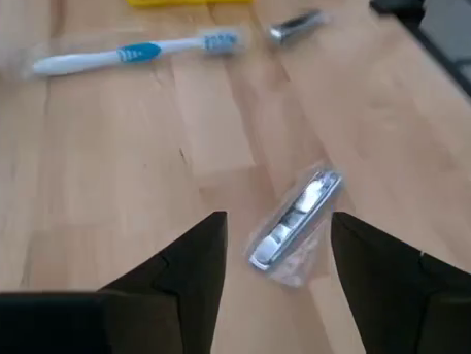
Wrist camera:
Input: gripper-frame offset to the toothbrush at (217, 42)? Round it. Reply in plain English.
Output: To get to the toothbrush: 0.04 meters left, 0.06 meters up and 0.20 meters forward.
